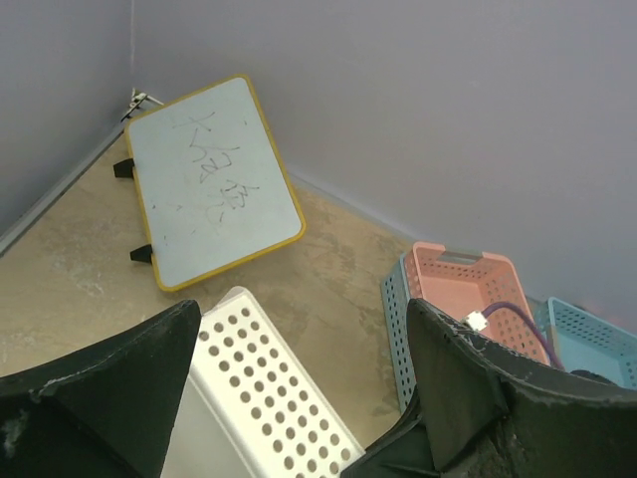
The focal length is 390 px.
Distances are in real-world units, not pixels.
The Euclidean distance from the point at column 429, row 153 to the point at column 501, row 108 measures 126 millimeters.
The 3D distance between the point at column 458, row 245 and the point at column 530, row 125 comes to 279 millimeters.
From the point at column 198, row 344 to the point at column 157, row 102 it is 546 millimeters.
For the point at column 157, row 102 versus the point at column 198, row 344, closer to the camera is the point at column 198, row 344.
